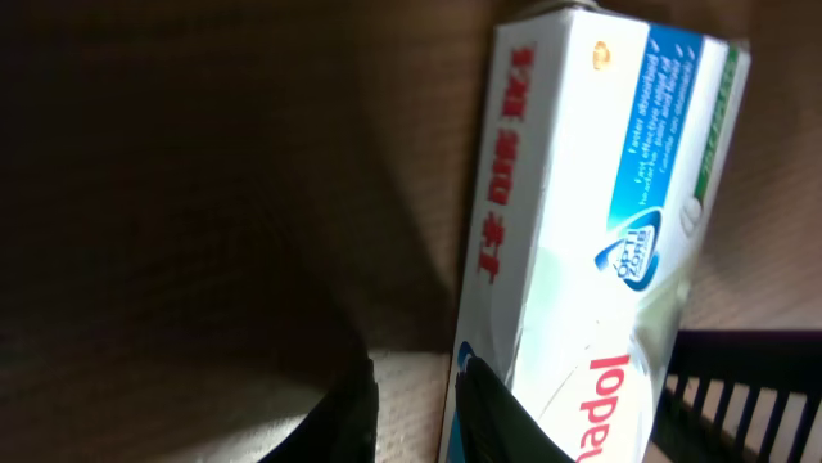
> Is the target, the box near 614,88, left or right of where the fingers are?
right
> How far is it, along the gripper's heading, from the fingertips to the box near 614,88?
0.3 in
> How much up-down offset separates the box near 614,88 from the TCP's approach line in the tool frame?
2.5 in up
